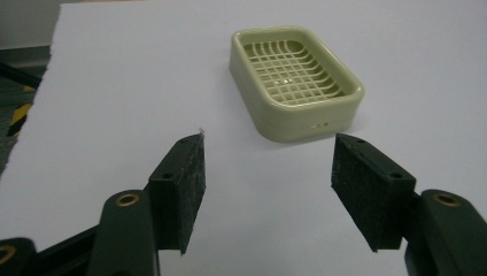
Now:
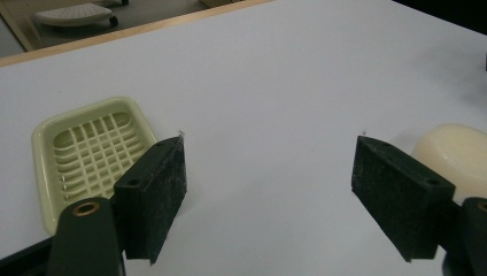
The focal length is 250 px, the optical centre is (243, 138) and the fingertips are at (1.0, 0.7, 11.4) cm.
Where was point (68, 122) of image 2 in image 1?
[254, 37]
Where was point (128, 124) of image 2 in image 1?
[300, 52]
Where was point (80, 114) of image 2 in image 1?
[265, 33]
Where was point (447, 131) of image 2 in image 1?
out of view
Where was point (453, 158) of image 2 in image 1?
out of view
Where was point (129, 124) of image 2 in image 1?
[301, 52]
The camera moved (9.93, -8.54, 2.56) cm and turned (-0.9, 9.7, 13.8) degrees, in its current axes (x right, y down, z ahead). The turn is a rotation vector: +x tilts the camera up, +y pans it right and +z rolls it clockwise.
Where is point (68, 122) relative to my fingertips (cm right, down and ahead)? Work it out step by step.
Match in image 1: (254, 37)
Lens distortion: small
With the camera's turn undone = (254, 37) rotated by (0.9, -9.7, -13.8) degrees = (186, 36)
Parallax in x = 186 - 68 = 118 px
Pixels from centre = 186 - 243 = -57 px
Depth = (focal length * move right - pixels from centre * move ahead) / parallax = (250 * 9.93 - (-57) * 2.56) / 118 = (2482.5 - (-145.92)) / 118 = 2628.42 / 118 = 22.3 cm
Right of the camera ~ -15.8 cm
Down from the camera ~ -1.4 cm
Offset = (right, down, depth) - fingertips = (-15.8, -1.4, 22.3) - (1.0, 0.7, 11.4) = (-16.8, -2.1, 10.9) cm
Between the fingers? no
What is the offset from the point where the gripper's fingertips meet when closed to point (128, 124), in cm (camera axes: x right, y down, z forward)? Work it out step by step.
Match in image 1: (300, 52)
Lens distortion: small
With the camera's turn undone = (300, 52) rotated by (0.9, -9.7, -13.8) degrees = (235, 43)
Parallax in x = 235 - 128 = 107 px
Pixels from centre = 235 - 243 = -8 px
Depth = (focal length * move right - pixels from centre * move ahead) / parallax = (250 * 9.93 - (-8) * 2.56) / 107 = (2482.5 - (-20.48)) / 107 = 2502.98 / 107 = 23.4 cm
Right of the camera = (x - centre x) * depth / focal length = (128 - 243) * 23.4 / 250 = -10.8 cm
Down from the camera = (y - centre y) * depth / focal length = (124 - 138) * 23.4 / 250 = -1.3 cm
Offset = (right, down, depth) - fingertips = (-10.8, -1.3, 23.4) - (1.0, 0.7, 11.4) = (-11.8, -2.0, 12.0) cm
Between the fingers? no
